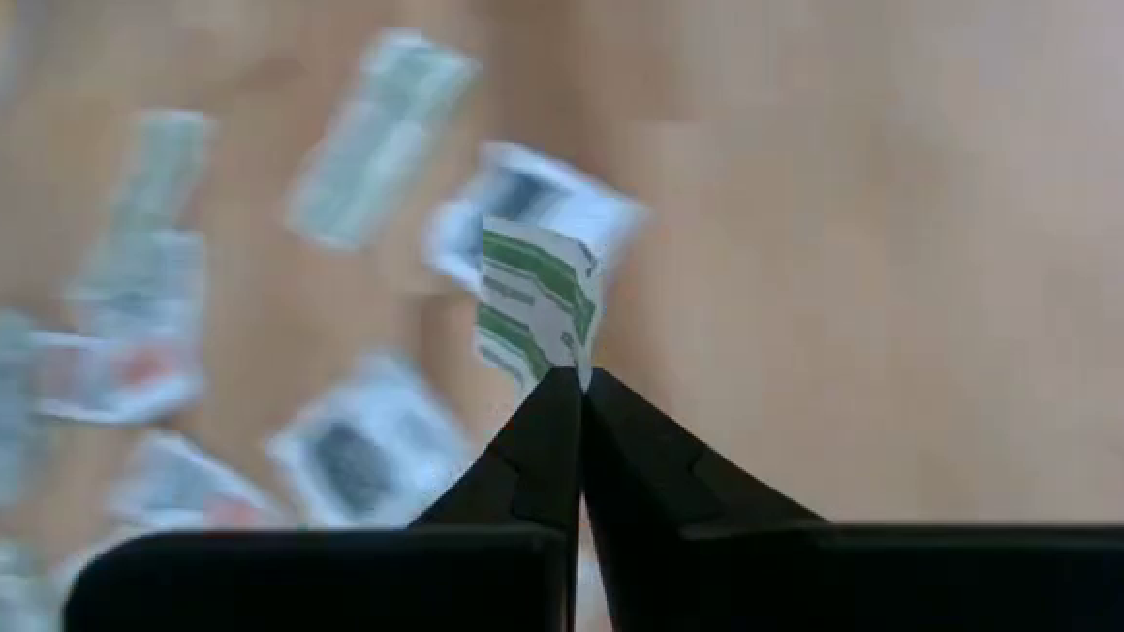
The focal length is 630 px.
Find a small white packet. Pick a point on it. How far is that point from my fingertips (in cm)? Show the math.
Where the fingertips would meet: pixel (583, 389), depth ≈ 10.9 cm
Small white packet: pixel (369, 454), depth ≈ 20.5 cm
Forward = object depth − fingertip depth = 20.5 − 10.9 = 9.6 cm
Right of the fingertips ≈ -6.1 cm
Down from the fingertips ≈ 3.8 cm
Straight-line distance = √(forward² + right² + down²) = √(9.6² + (-6.1)² + 3.8²) = 12.0 cm
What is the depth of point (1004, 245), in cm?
17.3
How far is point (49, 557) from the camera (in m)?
0.229
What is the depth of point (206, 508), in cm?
21.6
